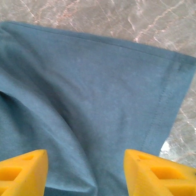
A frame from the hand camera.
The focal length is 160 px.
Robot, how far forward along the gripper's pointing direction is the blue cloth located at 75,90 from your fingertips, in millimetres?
81
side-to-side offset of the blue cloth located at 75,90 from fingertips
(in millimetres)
left 10
